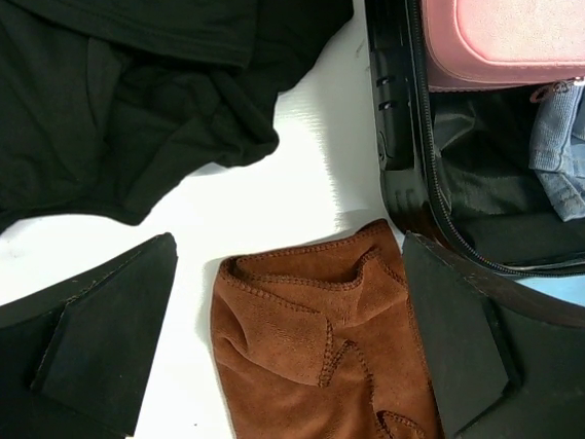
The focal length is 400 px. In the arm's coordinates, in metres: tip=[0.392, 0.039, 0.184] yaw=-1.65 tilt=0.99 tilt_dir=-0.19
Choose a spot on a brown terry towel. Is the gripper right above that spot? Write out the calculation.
Brown terry towel: pixel (319, 352)
Where the gripper would land: (260, 239)
Offset right in the image: about 0.036 m
Offset up in the image: about -0.075 m
Image right, in the arm's axes = (cos(yaw), sin(yaw)) = (cos(-1.65), sin(-1.65)) = (-0.079, -0.997)
Image up, in the arm's axes = (-sin(yaw), cos(yaw)) = (0.997, -0.079)
Move = offset right * image right + offset up * image up = 0.036 * (-0.079, -0.997) + (-0.075) * (0.997, -0.079) = (-0.078, -0.030) m
New position = tip + move = (0.392, 0.039) + (-0.078, -0.030) = (0.314, 0.009) m
Distance to move = sqrt((-0.078)^2 + (-0.030)^2) = 0.084 m
Lined up (within 0.02 m)? 0.084 >= 0.02, so no
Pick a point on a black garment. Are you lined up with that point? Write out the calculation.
Black garment: pixel (134, 66)
Where the gripper would land: (260, 239)
Offset right in the image: about -0.093 m
Offset up in the image: about 0.126 m
Image right, in the arm's axes = (cos(yaw), sin(yaw)) = (cos(-1.65), sin(-1.65)) = (-0.079, -0.997)
Image up, in the arm's axes = (-sin(yaw), cos(yaw)) = (0.997, -0.079)
Move = offset right * image right + offset up * image up = -0.093 * (-0.079, -0.997) + 0.126 * (0.997, -0.079) = (0.133, 0.083) m
New position = tip + move = (0.392, 0.039) + (0.133, 0.083) = (0.525, 0.122) m
Distance to move = sqrt(0.133^2 + 0.083^2) = 0.157 m
Lined up (within 0.02 m)? 0.157 >= 0.02, so no
